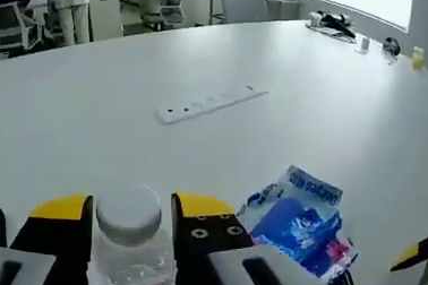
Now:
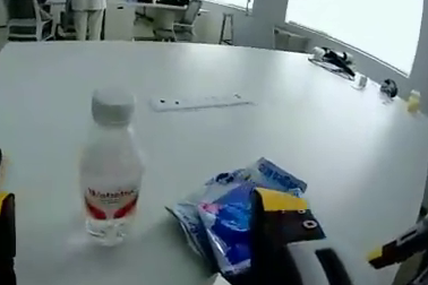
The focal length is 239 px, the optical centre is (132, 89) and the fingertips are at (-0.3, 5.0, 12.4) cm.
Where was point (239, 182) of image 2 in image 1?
[273, 201]
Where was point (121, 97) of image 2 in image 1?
[136, 215]
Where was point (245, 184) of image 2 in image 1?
[279, 202]
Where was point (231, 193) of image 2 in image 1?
[267, 219]
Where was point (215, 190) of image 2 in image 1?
[251, 216]
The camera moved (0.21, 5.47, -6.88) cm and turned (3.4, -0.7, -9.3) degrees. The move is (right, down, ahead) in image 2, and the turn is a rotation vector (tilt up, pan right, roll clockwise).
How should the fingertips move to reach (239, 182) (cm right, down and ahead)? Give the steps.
In image 1: (273, 201)
Lens distortion: too large to triangulate
Depth by eye ≈ 31.2 cm
Right of the camera ≈ 16.0 cm
Down from the camera ≈ 13.9 cm
Offset = (right, down, depth) - fingertips = (16.0, 13.9, 31.2) - (-0.3, 5.0, 12.4) = (16.3, 8.9, 18.8) cm
Between the fingers? no
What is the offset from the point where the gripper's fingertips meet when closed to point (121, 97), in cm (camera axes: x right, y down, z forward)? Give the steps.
In image 1: (136, 215)
Lens distortion: significant, but it mostly cancels in the depth
Corrected for the turn = (136, 215) rotated by (-3.4, 0.7, 9.3) degrees = (117, 233)
Shift in y = 233 - 97 = 136 px
Pixels from centre = 233 - 89 = 144 px
Depth = (focal length * move down - pixels from centre * move ahead) / shift = (239 * 5.47 - 144 * (-6.88)) / 136 = (1307.33 - (-990.72)) / 136 = 2298.05 / 136 = 16.9 cm
Right of the camera = (x - centre x) * depth / focal length = (121 - 132) * 16.9 / 239 = -0.8 cm
Down from the camera = (y - centre y) * depth / focal length = (97 - 89) * 16.9 / 239 = 0.6 cm
Offset = (right, down, depth) - fingertips = (-0.8, 0.6, 16.9) - (-0.3, 5.0, 12.4) = (-0.5, -4.4, 4.5) cm
Between the fingers? no
